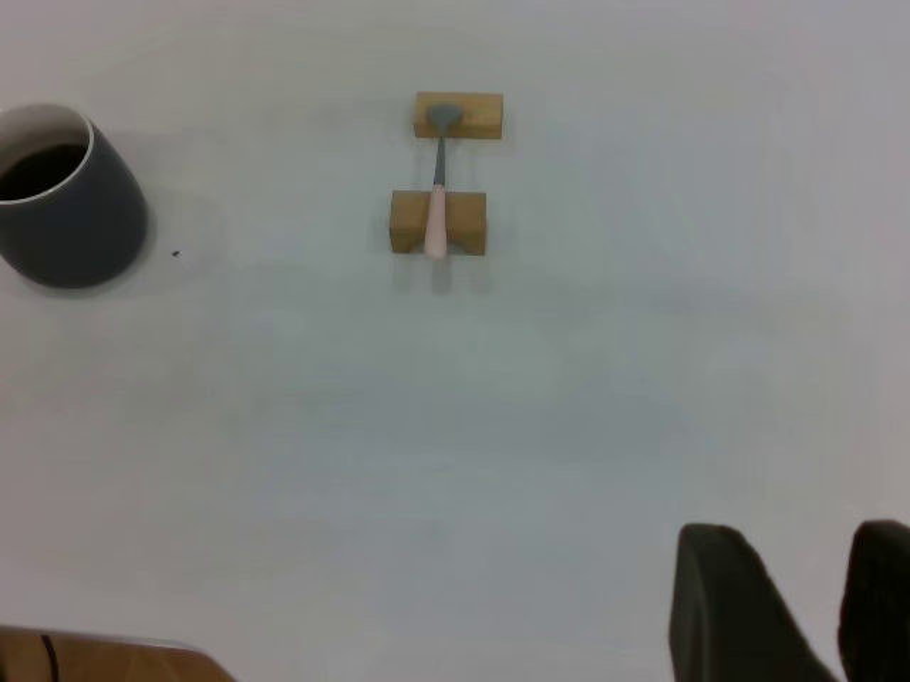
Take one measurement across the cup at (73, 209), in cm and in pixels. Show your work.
Physical size ~ 10.6 cm
Edges: (73, 111), (73, 287)
Size in pixels = 287 - 111 = 176 px
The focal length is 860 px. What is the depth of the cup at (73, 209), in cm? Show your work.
Depth = focal length * physical size / size in pixels = 860 * 10.6 / 176 = 51.8 cm
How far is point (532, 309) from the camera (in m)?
0.536
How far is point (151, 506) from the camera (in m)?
0.481
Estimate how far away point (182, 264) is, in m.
0.558
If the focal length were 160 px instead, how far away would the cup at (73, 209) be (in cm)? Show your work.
Depth = focal length * physical size / size in pixels = 160 * 10.6 / 176 = 9.6 cm
